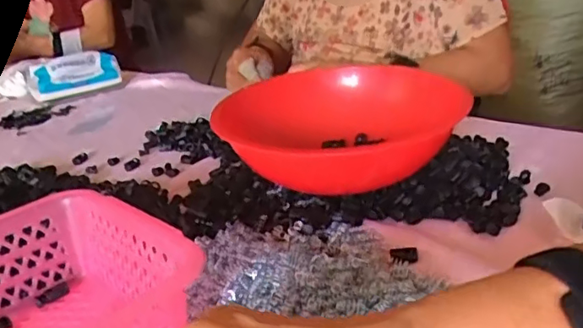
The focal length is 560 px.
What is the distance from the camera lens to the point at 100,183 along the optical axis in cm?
66.8

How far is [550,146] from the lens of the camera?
0.624 m

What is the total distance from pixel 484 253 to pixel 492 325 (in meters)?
0.266

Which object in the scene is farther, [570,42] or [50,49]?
[570,42]

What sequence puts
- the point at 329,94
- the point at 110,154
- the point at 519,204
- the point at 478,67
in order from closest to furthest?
the point at 519,204 < the point at 329,94 < the point at 110,154 < the point at 478,67

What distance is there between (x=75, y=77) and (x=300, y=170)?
751 mm

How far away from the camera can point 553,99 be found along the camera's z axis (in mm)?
1667

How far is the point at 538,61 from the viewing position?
1666mm

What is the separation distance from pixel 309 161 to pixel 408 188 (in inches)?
4.89

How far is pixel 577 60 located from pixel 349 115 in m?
1.386

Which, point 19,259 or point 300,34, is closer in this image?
point 19,259

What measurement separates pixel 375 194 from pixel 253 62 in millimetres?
394

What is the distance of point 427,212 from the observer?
51.8 cm

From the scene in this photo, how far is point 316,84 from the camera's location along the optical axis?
2.105ft

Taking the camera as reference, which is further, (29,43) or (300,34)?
(29,43)

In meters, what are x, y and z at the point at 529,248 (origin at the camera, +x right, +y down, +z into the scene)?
(0.194, 0.069, 0.455)

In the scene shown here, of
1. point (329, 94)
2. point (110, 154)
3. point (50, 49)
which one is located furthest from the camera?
point (50, 49)

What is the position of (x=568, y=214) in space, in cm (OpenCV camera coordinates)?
(23.2, 4.2, 46.7)

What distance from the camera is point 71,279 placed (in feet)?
1.574

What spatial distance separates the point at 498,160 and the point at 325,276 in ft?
0.909

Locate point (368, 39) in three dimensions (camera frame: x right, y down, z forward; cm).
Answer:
(12.5, -20.2, 90.3)

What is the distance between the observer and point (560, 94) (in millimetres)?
1652

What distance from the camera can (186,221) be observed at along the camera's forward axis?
19.80 inches
